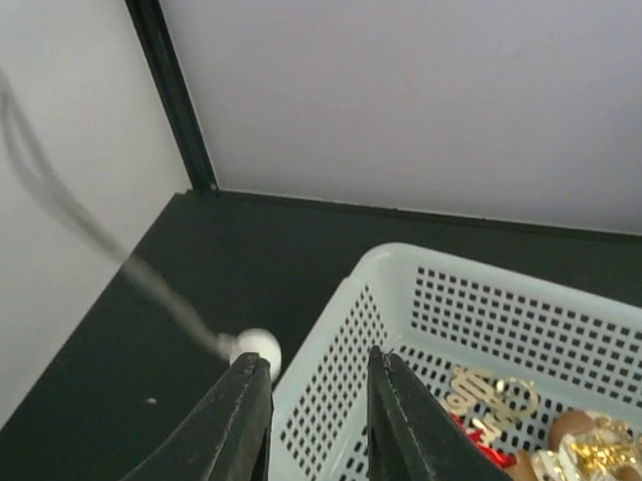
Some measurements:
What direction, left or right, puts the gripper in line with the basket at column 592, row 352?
Right
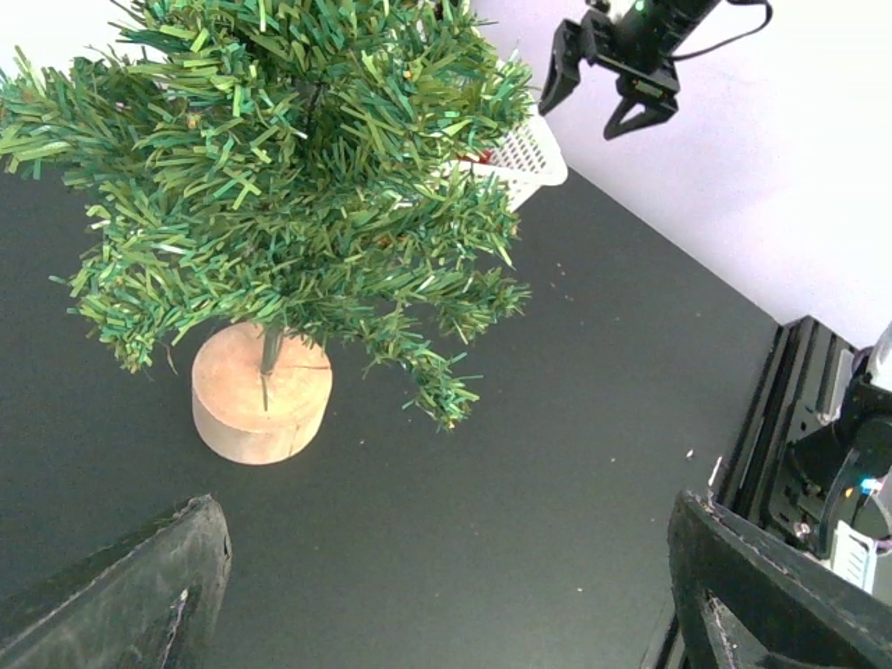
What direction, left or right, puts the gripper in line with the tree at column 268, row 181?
Left
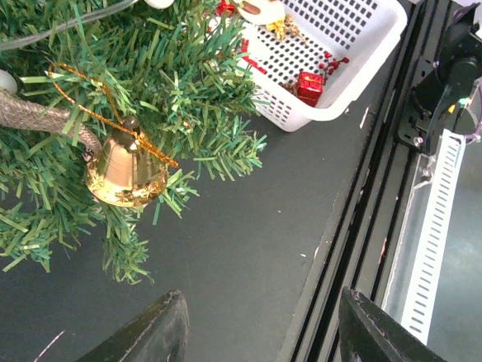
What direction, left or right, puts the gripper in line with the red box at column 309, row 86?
Right
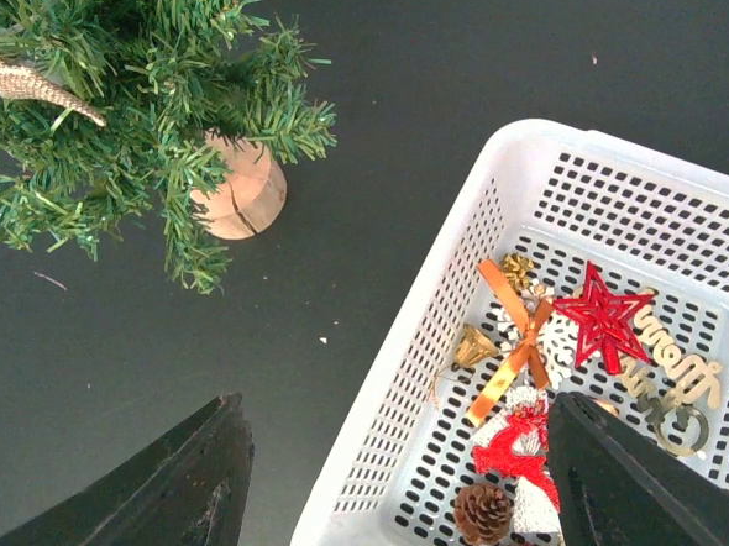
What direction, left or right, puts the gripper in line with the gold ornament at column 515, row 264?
Right
